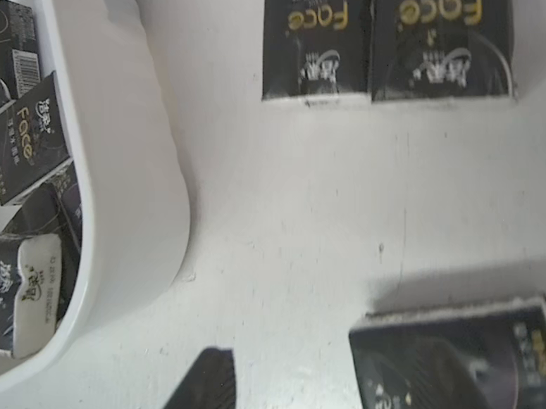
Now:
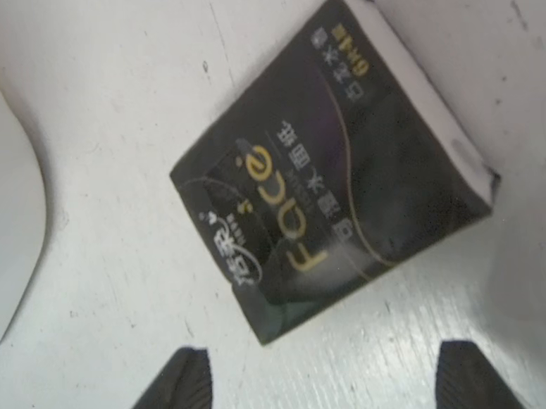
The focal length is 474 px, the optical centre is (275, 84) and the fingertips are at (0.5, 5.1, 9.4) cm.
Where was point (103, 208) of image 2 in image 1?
[236, 290]
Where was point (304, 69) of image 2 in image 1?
[502, 345]
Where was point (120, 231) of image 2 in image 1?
[244, 316]
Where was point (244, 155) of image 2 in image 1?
[429, 371]
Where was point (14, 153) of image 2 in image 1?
[181, 213]
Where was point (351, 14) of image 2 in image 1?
out of view
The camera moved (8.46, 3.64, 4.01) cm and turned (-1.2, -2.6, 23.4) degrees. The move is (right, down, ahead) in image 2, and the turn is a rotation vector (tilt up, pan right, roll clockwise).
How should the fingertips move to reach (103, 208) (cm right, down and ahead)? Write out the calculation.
Match in image 1: (236, 290)
Lens distortion: small
Corrected for the turn = (236, 290) rotated by (1.2, 2.6, -23.4) degrees = (340, 273)
Parallax in x = 340 - 103 = 237 px
Pixels from centre = 340 - 275 = 65 px
Depth = (focal length × move right - pixels from centre × move ahead) / parallax = (474 × 8.46 - 65 × 4.01) / 237 = (4010.04 - 260.65) / 237 = 3749.39 / 237 = 15.8 cm
Right of the camera ≈ -5.7 cm
Down from the camera ≈ 3.8 cm
Offset = (right, down, depth) - fingertips = (-5.7, 3.8, 15.8) - (0.5, 5.1, 9.4) = (-6.2, -1.3, 6.4) cm
Is that point where the fingertips would close? no
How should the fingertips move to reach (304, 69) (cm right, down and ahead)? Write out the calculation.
Match in image 1: (502, 345)
Lens distortion: small
Corrected for the turn = (502, 345) rotated by (1.2, 2.6, -23.4) degrees = (612, 222)
Parallax in x = 612 - 304 = 308 px
Pixels from centre = 612 - 275 = 337 px
Depth = (focal length × move right - pixels from centre × move ahead) / parallax = (474 × 8.46 - 337 × 4.01) / 308 = (4010.04 - 1351.37) / 308 = 2658.67 / 308 = 8.6 cm
Right of the camera = (x - centre x) × depth / focal length = (304 - 275) × 8.6 / 474 = 0.5 cm
Down from the camera = (y - centre y) × depth / focal length = (69 - 84) × 8.6 / 474 = -0.3 cm
Offset = (right, down, depth) - fingertips = (0.5, -0.3, 8.6) - (0.5, 5.1, 9.4) = (0.0, -5.4, -0.8) cm
Is that point where the fingertips would close? no
